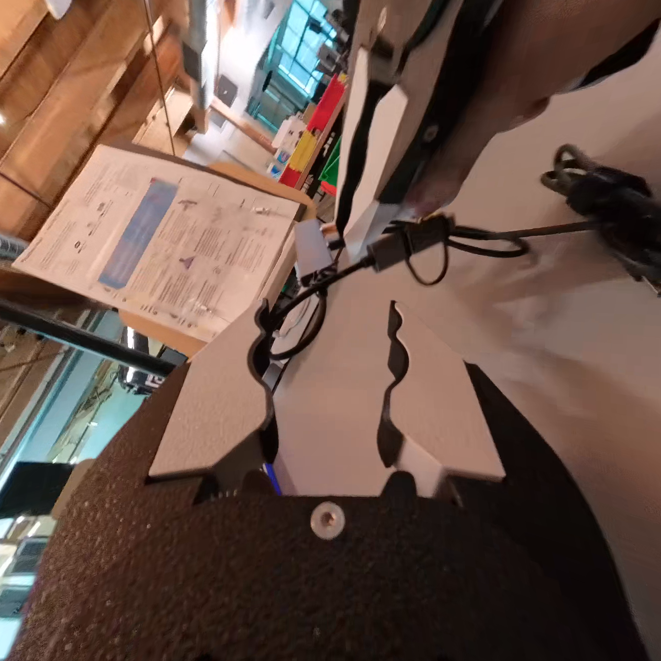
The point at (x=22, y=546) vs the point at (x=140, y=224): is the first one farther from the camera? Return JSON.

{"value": true}

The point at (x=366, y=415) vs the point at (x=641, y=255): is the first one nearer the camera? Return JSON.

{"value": false}

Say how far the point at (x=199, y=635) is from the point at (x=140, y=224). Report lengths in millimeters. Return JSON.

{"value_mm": 593}

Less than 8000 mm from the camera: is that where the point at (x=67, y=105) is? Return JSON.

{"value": true}

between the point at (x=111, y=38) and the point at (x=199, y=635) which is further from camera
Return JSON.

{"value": "point at (x=111, y=38)"}

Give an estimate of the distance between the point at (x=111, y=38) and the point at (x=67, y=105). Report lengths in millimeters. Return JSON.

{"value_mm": 1008}

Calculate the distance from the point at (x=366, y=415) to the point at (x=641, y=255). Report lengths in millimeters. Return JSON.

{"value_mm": 211}

